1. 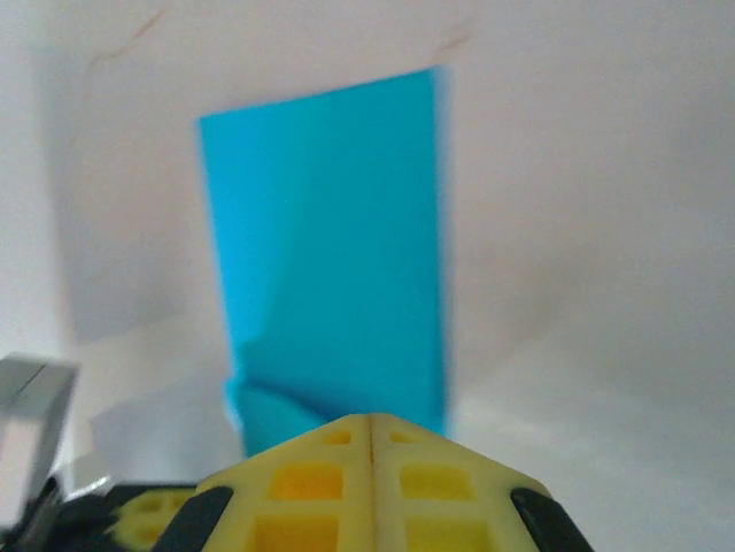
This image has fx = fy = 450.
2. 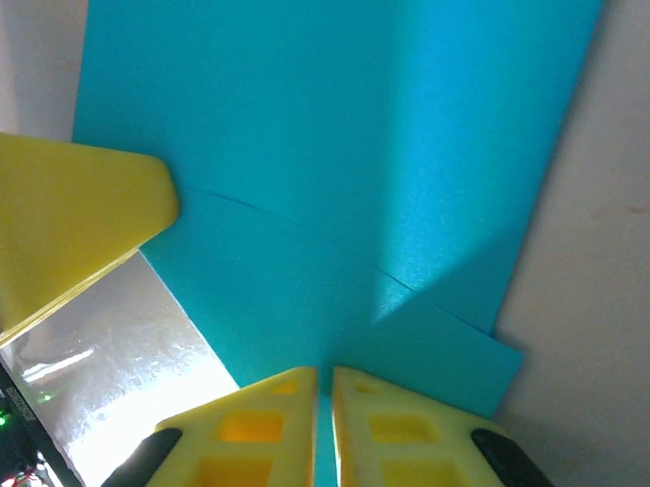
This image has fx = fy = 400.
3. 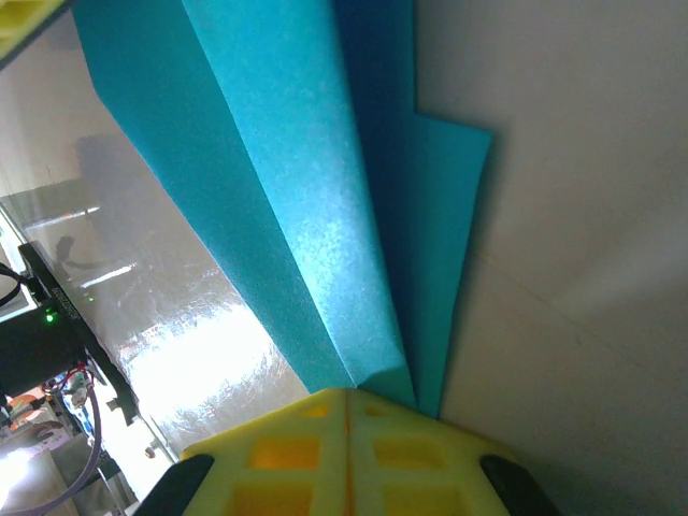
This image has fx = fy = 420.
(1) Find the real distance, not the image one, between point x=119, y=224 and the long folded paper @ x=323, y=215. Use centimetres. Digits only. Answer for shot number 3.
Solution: 13.3
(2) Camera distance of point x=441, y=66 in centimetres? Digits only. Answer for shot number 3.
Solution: 5.1
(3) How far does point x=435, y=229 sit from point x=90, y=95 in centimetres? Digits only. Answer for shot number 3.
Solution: 13.0
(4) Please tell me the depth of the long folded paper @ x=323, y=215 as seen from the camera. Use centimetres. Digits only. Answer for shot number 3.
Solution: 6.8
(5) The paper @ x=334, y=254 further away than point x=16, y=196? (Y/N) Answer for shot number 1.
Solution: N
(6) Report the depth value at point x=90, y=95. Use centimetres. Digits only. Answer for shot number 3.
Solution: 13.5
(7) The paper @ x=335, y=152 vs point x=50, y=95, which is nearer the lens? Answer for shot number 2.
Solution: paper @ x=335, y=152
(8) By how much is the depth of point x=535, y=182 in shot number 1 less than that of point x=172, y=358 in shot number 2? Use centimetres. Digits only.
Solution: 4.6
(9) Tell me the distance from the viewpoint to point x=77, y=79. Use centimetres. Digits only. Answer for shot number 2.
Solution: 13.2
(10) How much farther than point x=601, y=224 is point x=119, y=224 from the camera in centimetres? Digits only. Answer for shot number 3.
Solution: 12.3
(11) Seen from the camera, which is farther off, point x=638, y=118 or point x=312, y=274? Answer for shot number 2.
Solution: point x=312, y=274
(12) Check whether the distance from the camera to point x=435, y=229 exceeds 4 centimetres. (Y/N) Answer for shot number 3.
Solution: Y
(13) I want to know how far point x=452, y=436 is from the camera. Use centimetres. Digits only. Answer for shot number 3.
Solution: 6.9
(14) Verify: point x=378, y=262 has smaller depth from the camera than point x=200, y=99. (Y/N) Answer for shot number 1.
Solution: Y
